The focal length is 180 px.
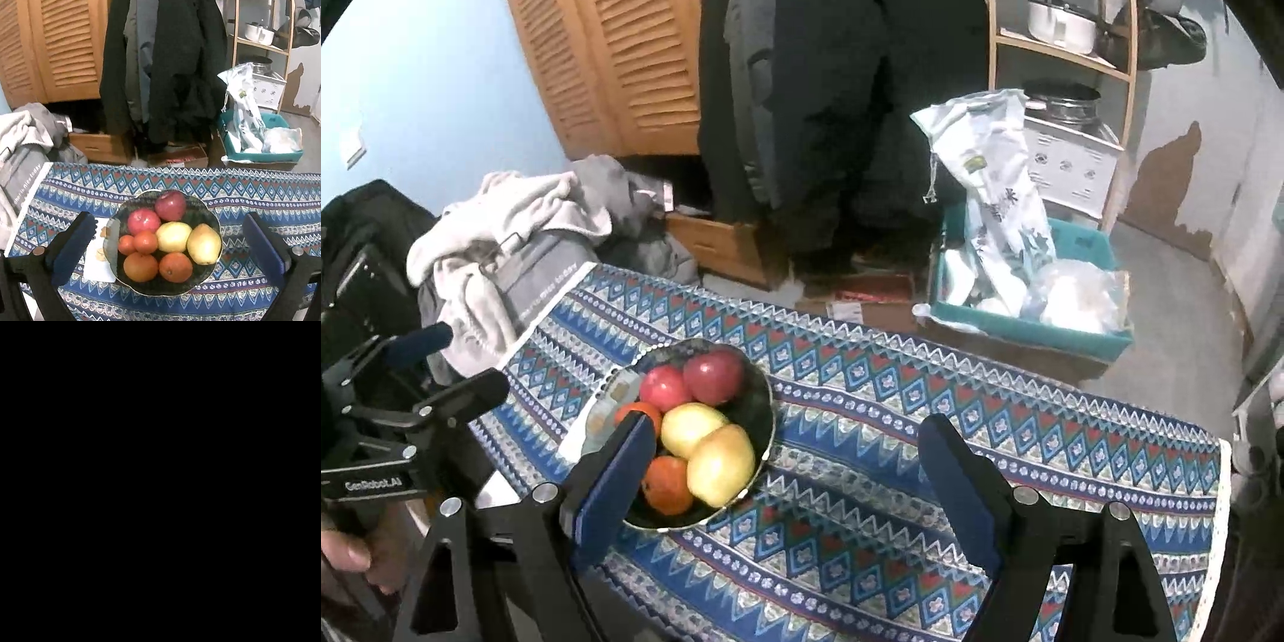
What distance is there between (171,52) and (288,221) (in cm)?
59.0

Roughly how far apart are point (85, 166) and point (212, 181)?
0.365 m

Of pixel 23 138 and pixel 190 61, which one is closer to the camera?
pixel 23 138

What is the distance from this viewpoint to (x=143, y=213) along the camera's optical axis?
1.173 ft

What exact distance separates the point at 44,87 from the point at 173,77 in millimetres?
645

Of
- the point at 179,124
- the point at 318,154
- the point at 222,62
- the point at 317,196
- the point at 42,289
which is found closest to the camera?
the point at 42,289

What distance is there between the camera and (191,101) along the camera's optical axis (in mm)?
666

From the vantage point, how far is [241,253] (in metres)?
0.310

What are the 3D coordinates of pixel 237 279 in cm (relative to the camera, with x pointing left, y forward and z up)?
(-14.7, 26.9, -23.4)

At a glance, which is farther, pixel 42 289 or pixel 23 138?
pixel 23 138

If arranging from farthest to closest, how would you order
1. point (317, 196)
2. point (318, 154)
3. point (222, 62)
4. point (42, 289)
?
point (318, 154) → point (222, 62) → point (317, 196) → point (42, 289)

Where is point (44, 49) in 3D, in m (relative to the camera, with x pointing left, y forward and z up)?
(0.511, 0.545, 0.479)

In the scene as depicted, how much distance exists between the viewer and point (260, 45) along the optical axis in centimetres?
58.2

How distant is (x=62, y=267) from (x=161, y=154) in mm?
869

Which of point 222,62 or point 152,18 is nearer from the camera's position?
point 152,18

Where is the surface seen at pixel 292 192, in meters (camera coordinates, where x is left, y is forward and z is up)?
(-0.393, 0.423, -0.095)

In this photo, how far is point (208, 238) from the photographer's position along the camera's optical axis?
0.293 m

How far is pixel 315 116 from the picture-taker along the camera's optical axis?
1.370m

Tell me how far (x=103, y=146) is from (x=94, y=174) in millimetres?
451

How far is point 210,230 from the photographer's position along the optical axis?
0.311m

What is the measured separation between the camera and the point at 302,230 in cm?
34.3

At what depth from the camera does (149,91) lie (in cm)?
56.4

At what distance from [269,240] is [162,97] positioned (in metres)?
0.539
